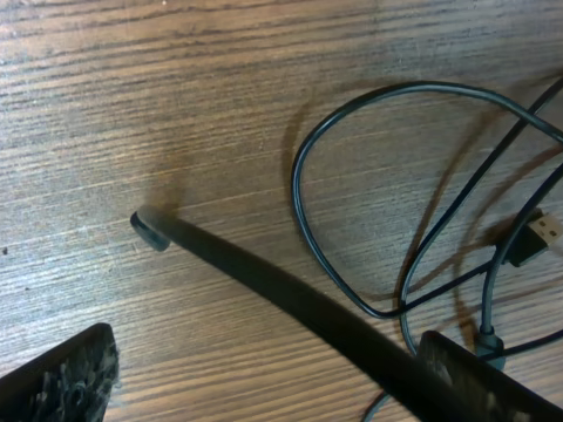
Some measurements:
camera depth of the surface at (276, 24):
0.12 m
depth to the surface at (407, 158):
0.15 m
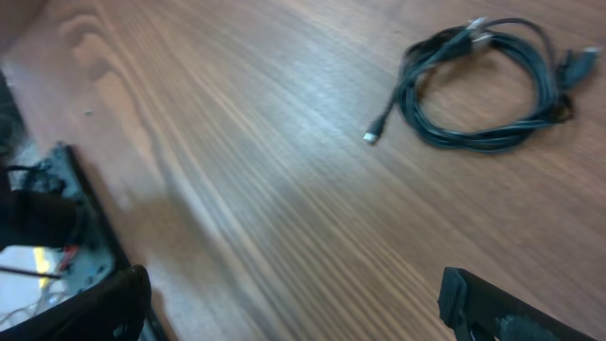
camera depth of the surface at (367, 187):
0.29 m
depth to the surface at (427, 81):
0.30 m
